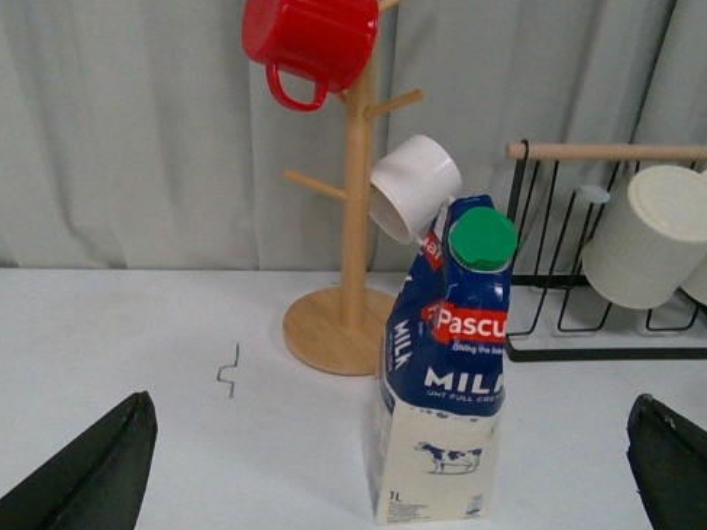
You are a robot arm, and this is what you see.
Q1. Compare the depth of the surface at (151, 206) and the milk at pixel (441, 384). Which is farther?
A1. The surface at (151, 206)

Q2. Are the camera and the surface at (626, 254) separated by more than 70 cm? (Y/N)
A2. N

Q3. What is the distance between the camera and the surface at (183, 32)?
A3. 47.5 cm

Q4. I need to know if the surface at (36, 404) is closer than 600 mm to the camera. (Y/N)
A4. Y

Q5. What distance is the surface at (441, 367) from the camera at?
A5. 28.7 cm

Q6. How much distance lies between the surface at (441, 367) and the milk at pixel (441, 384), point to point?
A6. 1.1 cm

